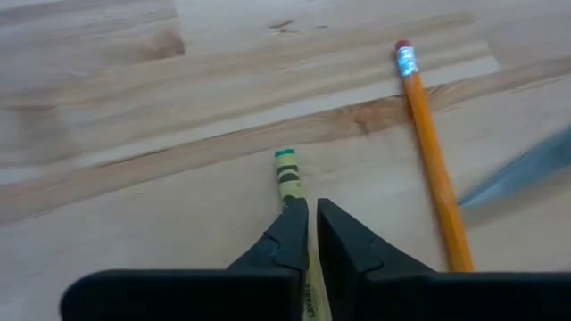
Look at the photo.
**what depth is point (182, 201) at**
0.116 m, roughly.

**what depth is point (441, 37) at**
0.149 m, roughly.

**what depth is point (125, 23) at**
0.136 m, roughly.

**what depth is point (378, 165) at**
0.127 m, roughly.

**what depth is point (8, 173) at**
0.114 m, roughly.

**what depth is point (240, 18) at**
0.142 m, roughly.

